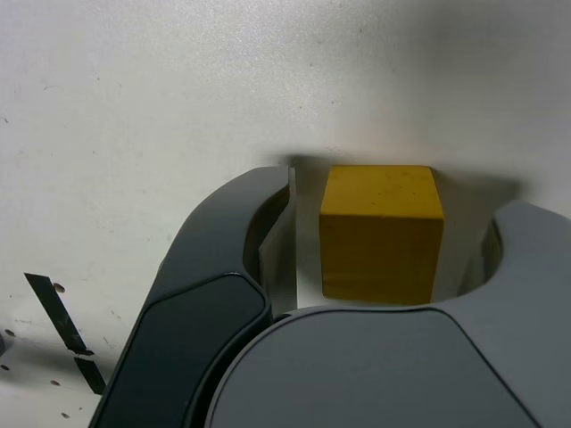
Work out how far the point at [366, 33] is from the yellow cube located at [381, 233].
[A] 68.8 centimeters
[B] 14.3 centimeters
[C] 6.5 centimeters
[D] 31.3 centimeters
C

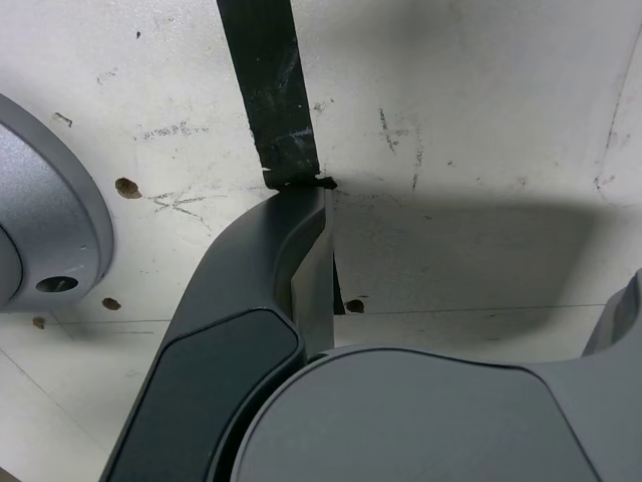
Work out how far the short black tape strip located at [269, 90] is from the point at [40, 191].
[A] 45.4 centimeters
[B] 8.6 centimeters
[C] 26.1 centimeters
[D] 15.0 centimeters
B

